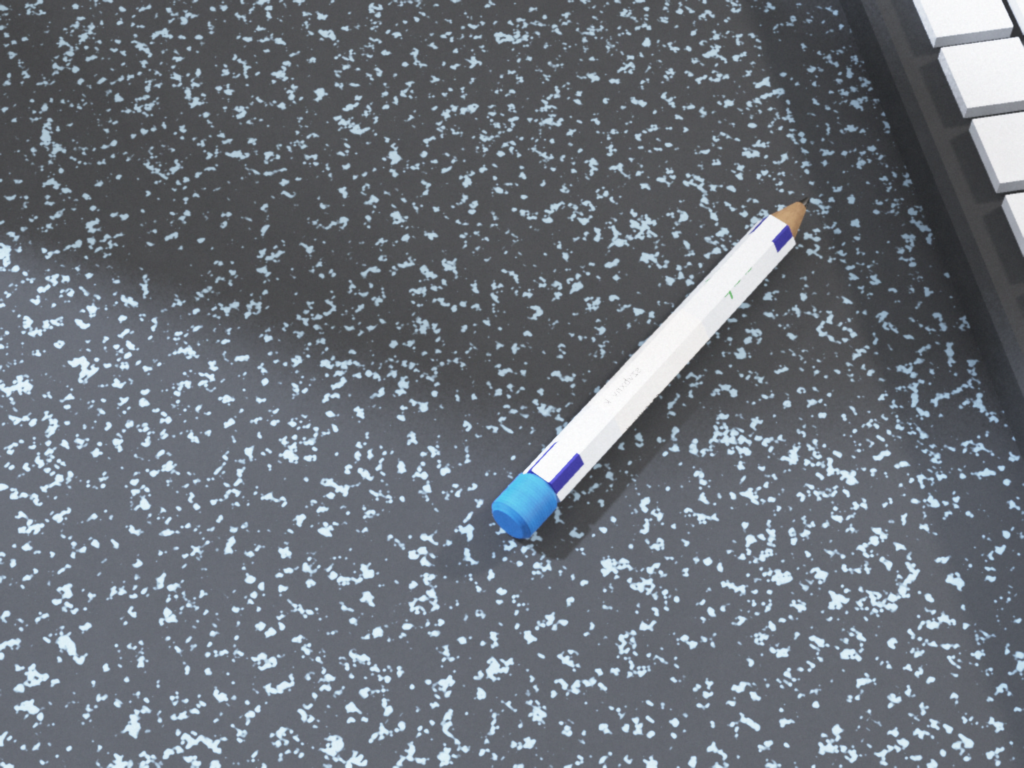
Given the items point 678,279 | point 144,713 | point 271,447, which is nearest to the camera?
point 144,713

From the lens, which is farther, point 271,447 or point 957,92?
point 957,92

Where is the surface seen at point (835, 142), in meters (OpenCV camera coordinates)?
(0.066, -0.049, 0.359)

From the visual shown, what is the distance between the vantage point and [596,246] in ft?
1.129

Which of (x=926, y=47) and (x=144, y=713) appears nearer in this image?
(x=144, y=713)

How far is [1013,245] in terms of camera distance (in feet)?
1.074

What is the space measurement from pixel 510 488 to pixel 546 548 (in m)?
0.012

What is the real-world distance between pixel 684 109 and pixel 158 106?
0.354 feet

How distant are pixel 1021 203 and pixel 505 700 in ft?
0.438

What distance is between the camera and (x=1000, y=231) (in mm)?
329

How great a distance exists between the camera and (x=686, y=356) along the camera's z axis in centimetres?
32.4

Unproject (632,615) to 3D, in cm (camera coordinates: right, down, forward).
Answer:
(2.0, 3.9, 30.1)

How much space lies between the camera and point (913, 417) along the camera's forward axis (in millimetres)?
323

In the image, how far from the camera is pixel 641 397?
317 mm

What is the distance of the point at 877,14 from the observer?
0.360m

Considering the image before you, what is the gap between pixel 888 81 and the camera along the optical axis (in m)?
0.355

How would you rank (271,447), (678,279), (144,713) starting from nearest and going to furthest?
(144,713) < (271,447) < (678,279)

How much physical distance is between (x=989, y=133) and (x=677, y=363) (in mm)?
77

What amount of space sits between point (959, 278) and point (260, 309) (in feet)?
0.433

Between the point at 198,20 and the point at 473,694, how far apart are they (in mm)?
165

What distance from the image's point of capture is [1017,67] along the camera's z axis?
13.68 inches

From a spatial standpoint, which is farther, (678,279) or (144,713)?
(678,279)

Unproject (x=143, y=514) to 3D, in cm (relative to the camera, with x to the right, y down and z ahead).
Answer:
(-6.5, 2.3, 31.1)
